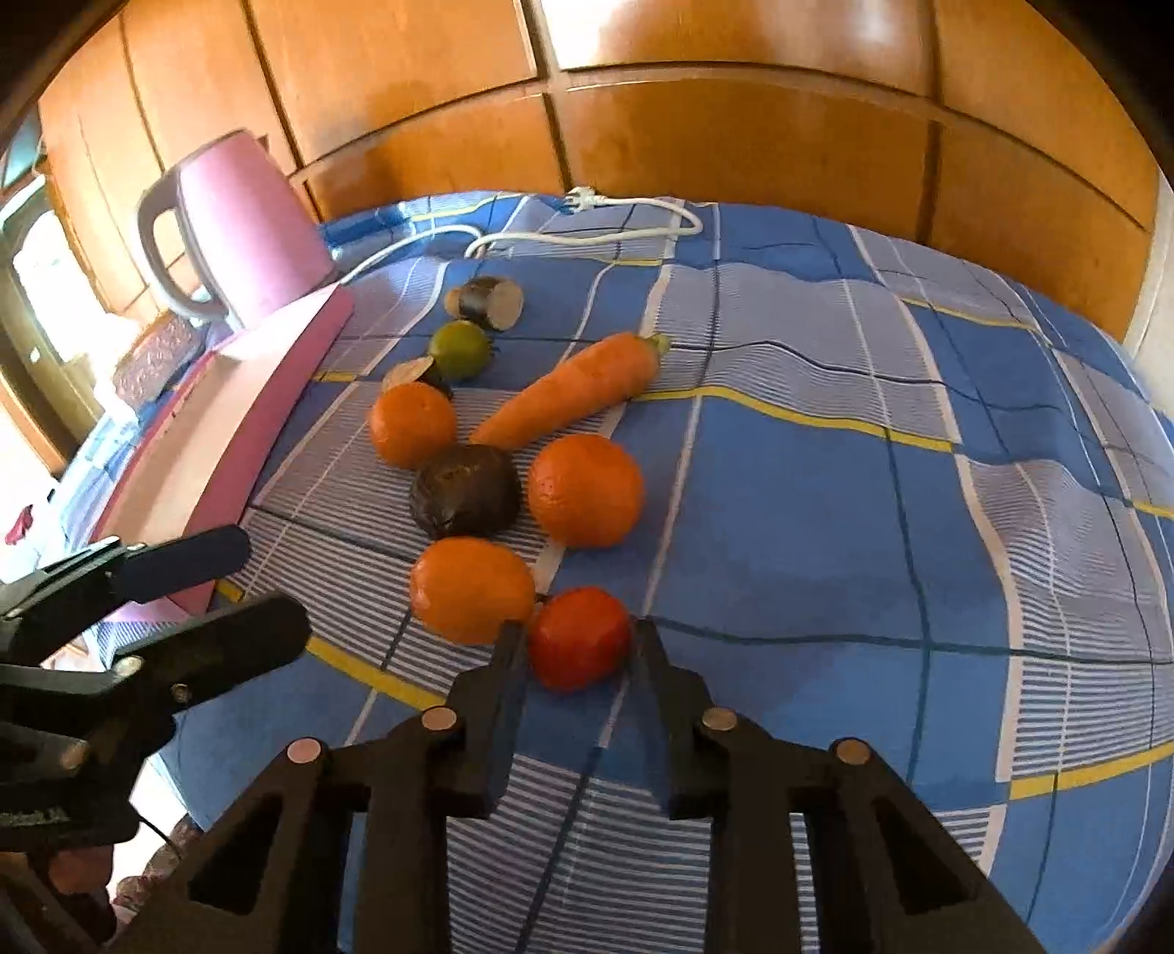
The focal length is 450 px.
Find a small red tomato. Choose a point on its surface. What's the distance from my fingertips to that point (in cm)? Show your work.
Where the fingertips would meet: at (580, 636), depth: about 12.9 cm
Small red tomato: at (580, 637), depth: about 11.5 cm
Forward = object depth - fingertip depth = 11.5 - 12.9 = -1.4 cm
Right of the fingertips: about 0.0 cm
Down from the fingertips: about -0.4 cm
Distance = sqrt(forward^2 + right^2 + down^2) = sqrt((-1.4)^2 + 0.0^2 + (-0.4)^2) = 1.5 cm
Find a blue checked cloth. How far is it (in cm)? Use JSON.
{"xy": [844, 514], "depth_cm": 14.7}
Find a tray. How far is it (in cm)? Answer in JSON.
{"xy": [243, 433], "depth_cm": 19.8}
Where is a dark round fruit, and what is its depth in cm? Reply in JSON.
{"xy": [464, 490], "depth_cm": 15.6}
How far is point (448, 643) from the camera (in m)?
0.141
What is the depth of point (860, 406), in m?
0.179
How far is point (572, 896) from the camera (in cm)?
8.5
